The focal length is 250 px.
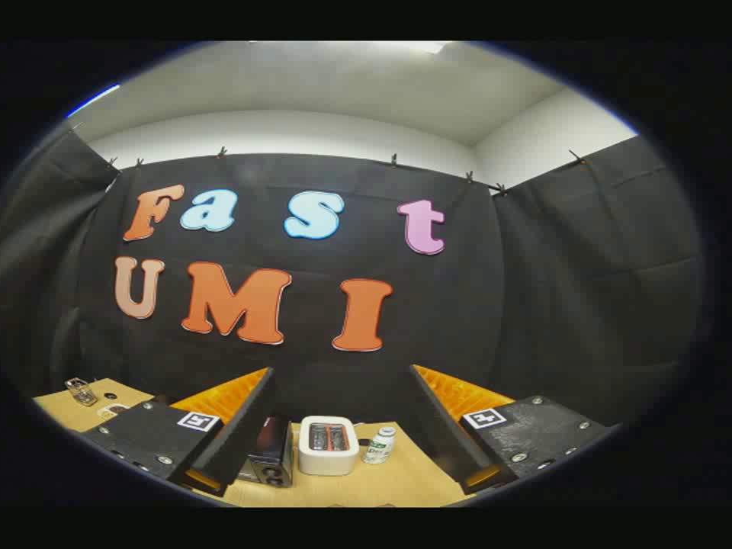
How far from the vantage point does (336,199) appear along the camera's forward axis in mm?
874

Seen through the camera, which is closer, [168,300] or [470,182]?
[168,300]

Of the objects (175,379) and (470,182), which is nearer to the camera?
(175,379)

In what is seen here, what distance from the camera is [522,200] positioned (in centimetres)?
102.4

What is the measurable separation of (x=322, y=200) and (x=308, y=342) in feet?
1.88

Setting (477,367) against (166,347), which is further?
(477,367)

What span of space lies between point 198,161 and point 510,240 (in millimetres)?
1464

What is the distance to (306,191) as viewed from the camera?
85.4 cm

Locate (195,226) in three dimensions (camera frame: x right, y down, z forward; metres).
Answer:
(-0.608, -0.207, 0.736)

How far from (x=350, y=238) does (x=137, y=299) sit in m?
0.86

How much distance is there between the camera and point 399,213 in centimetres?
93.2

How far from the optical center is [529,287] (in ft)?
3.05

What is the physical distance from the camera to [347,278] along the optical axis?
2.723 ft

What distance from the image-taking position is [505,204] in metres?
1.09

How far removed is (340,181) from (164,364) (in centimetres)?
104.1

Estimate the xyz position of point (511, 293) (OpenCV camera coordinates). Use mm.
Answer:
(661, 88, 994)

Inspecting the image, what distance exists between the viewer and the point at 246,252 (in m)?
0.77

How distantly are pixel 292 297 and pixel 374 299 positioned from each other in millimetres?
271

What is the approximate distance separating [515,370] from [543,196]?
2.997 ft

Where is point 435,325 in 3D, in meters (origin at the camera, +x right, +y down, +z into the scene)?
(0.262, 0.216, 0.886)

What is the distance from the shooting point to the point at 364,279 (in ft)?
2.76
